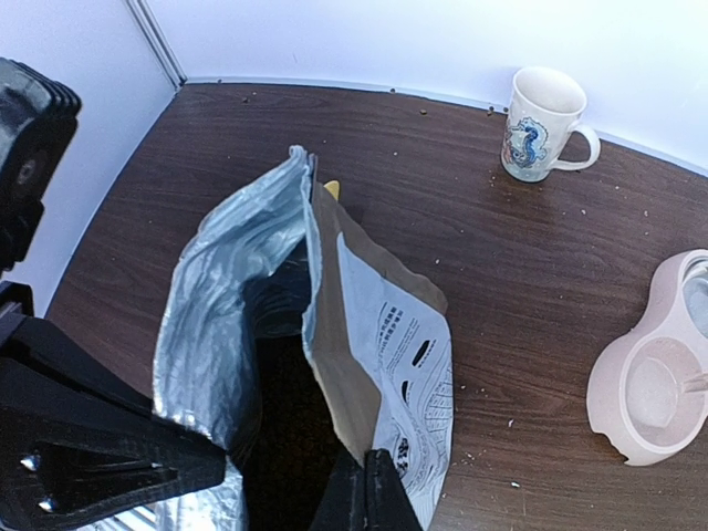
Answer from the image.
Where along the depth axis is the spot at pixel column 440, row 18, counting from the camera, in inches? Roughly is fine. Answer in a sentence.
Looking through the camera, the spot at pixel column 440, row 18 is about 18 inches away.
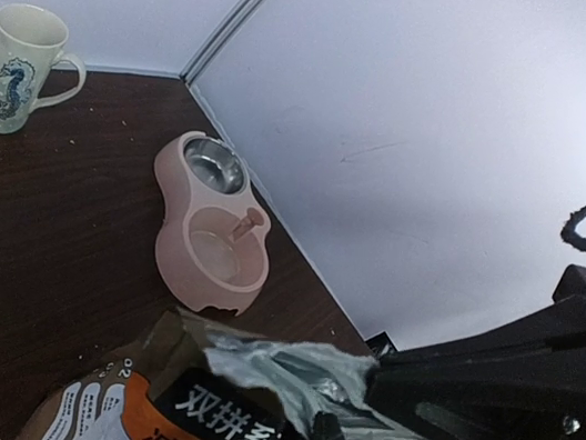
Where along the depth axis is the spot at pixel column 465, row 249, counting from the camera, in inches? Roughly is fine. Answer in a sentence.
Looking through the camera, the spot at pixel column 465, row 249 is about 24 inches away.
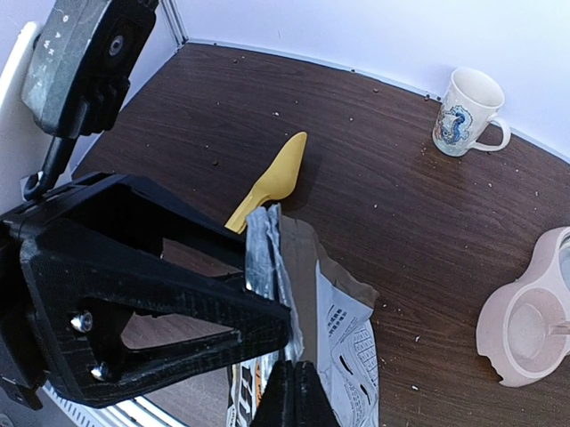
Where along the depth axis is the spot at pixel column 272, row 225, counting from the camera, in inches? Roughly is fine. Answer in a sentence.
Looking through the camera, the spot at pixel column 272, row 225 is about 4 inches away.
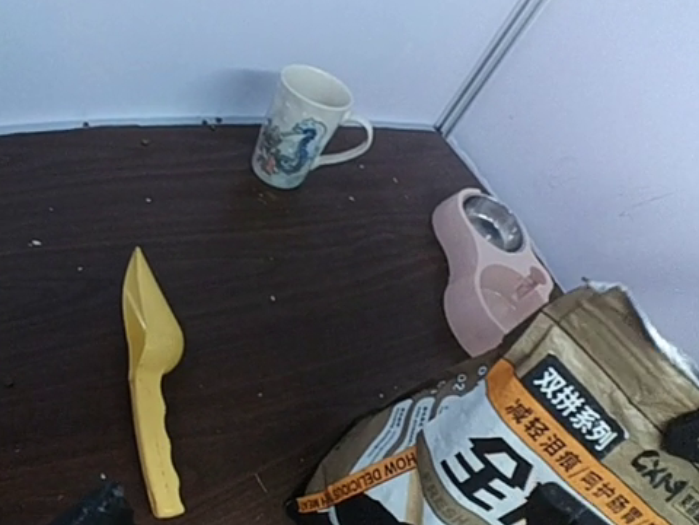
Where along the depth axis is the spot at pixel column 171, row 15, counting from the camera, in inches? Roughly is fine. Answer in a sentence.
Looking through the camera, the spot at pixel column 171, row 15 is about 20 inches away.
